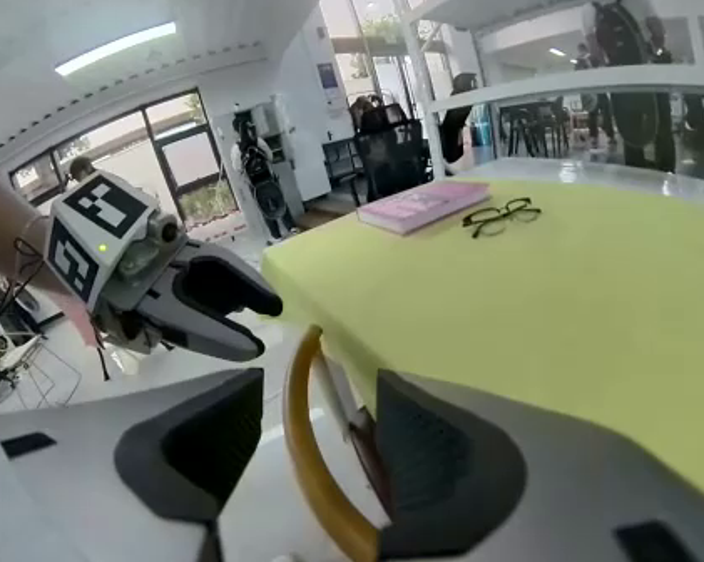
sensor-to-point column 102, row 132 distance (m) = 2.30
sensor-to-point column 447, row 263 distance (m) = 0.32
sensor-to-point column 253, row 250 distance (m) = 3.01
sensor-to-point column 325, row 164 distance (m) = 3.80
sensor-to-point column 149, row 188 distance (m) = 3.01
